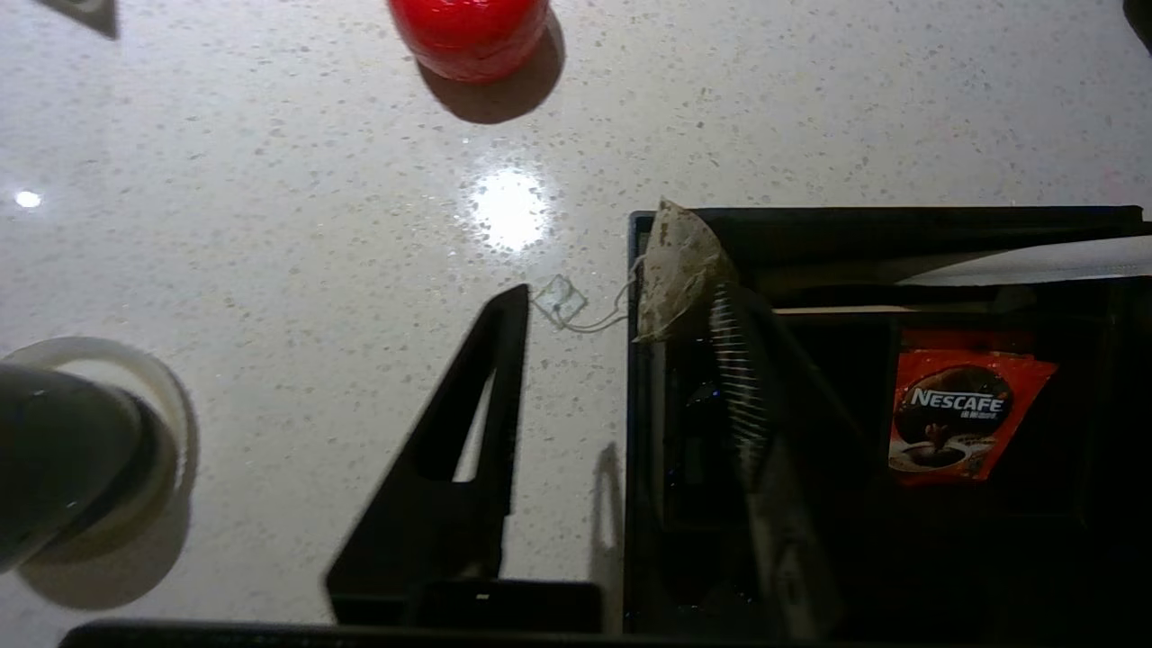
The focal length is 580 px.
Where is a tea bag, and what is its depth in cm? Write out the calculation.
Position in the image: (689, 266)
Endpoints: (684, 330), (694, 213)
Apparent span = √((694 − 684)² + (330 − 213)²) = 117 px
Real span ≈ 3.8 cm
Depth = focal length × real span ÷ apparent span = 580 × 3.8 ÷ 117 = 18.8 cm
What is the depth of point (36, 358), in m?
0.293
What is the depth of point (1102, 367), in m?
0.209
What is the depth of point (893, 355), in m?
0.210
